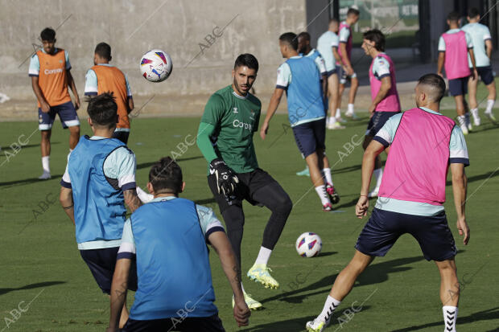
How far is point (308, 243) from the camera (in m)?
18.453
